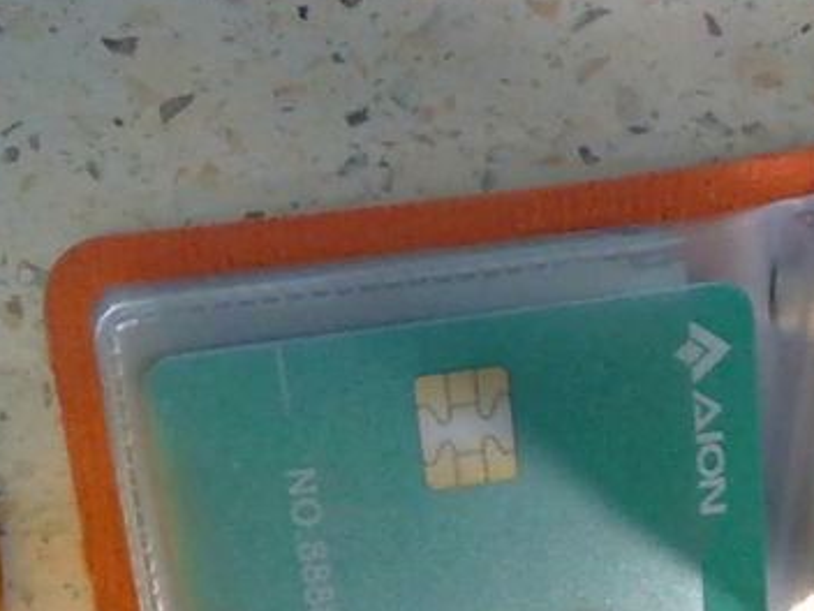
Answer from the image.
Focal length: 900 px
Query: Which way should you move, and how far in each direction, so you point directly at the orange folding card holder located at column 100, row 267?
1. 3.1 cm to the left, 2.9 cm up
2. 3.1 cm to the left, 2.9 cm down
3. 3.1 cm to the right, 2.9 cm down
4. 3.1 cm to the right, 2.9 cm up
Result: 1
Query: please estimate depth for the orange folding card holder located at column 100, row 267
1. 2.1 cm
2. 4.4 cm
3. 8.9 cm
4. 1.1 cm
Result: 3
